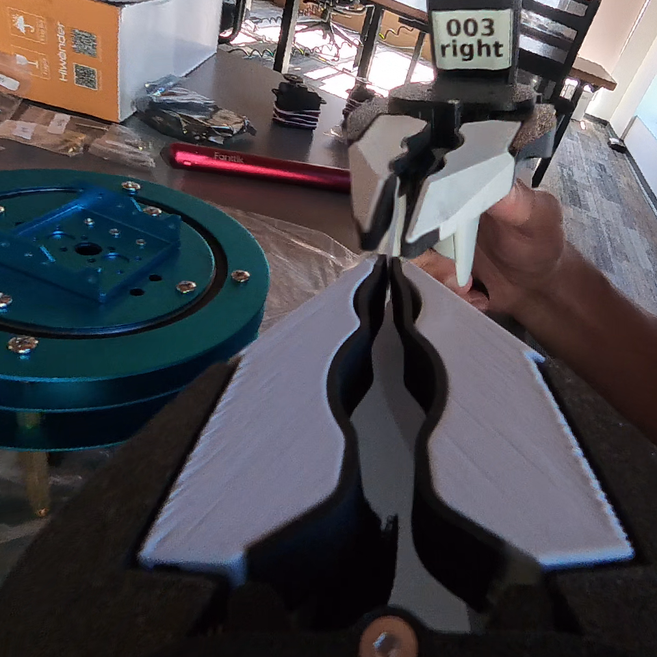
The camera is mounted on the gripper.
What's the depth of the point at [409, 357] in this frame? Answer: 10.6 centimetres from the camera.
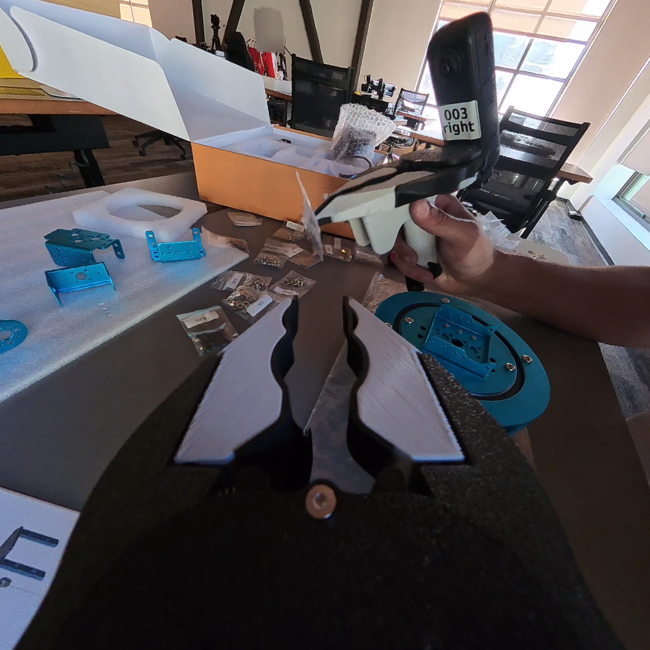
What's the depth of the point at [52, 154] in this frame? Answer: 244.6 centimetres from the camera.
